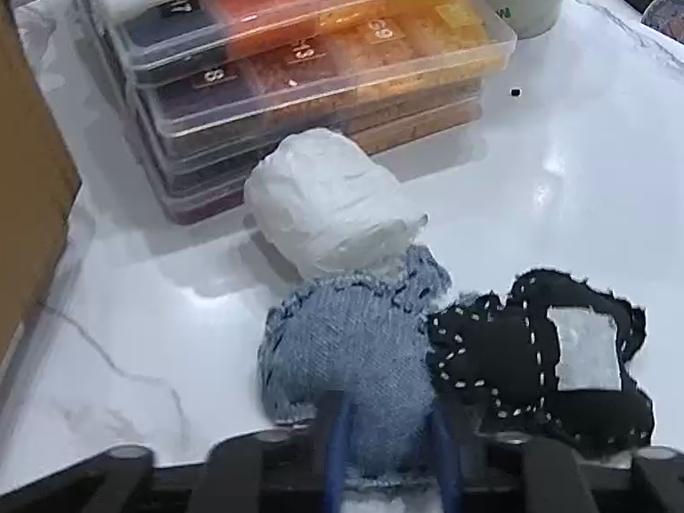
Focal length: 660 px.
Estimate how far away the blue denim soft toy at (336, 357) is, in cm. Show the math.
Real size ≈ 4.7 cm
Edges: (260, 347), (428, 370)
Apparent size = √((428 − 260)² + (370 − 347)²) = 170 px
Depth = focal length × real size / apparent size = 660 × 4.7 / 170 = 18.2 cm
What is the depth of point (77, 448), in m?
0.17
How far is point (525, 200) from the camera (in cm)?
23.8
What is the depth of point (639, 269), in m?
0.22
